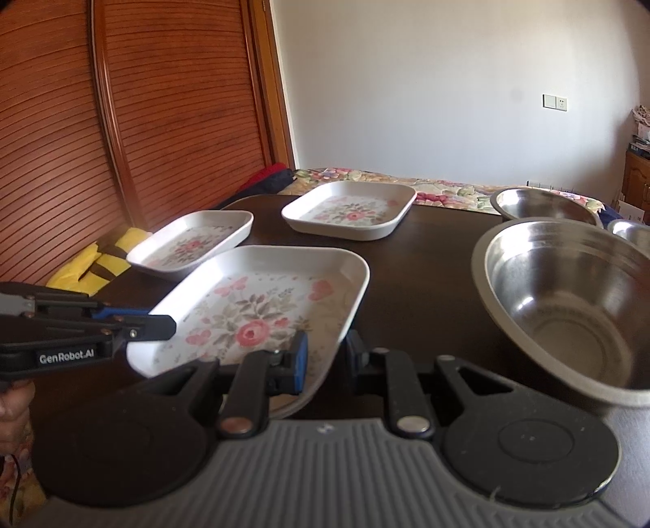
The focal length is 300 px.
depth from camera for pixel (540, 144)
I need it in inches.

57.3 in

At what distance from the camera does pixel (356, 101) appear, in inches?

73.4 in

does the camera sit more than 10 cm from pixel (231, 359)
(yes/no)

Yes

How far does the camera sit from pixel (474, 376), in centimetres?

7.5 cm

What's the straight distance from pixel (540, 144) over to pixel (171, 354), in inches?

83.9 in

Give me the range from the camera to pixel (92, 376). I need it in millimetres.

170 mm

